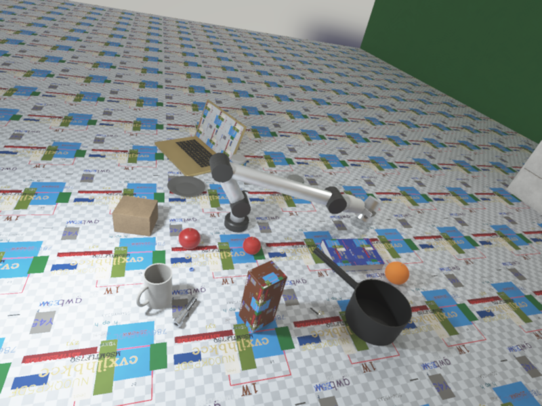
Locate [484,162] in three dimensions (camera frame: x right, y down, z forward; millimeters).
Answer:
(1479, -280, 2294)

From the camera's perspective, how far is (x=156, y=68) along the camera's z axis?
2.622 meters

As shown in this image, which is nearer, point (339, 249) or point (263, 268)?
point (263, 268)

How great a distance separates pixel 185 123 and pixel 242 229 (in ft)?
3.159

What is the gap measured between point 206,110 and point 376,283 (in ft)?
3.893

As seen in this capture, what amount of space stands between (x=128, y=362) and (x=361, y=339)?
0.625 metres

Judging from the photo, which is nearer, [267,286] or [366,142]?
[267,286]

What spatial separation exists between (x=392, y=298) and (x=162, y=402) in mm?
705

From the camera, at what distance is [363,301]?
1068 millimetres

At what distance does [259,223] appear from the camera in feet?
4.252

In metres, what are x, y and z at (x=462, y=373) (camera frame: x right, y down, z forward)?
(0.538, 0.479, 0.929)

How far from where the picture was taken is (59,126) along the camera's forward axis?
63.44 inches

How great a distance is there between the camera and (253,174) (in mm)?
1092

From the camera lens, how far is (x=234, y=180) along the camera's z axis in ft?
3.682

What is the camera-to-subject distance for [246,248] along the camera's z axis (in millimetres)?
1119

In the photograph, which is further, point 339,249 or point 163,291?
point 339,249

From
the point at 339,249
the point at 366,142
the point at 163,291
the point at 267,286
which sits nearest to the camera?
the point at 267,286

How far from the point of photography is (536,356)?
3.362ft

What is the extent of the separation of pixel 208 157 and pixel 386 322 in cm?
107.0

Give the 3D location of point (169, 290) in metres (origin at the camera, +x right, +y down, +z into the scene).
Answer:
(-0.276, 0.239, 0.900)

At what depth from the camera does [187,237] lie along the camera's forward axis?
1.076m

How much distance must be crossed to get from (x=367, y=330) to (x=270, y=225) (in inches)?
21.01

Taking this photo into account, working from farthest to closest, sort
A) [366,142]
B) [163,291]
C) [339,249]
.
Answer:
[366,142]
[339,249]
[163,291]
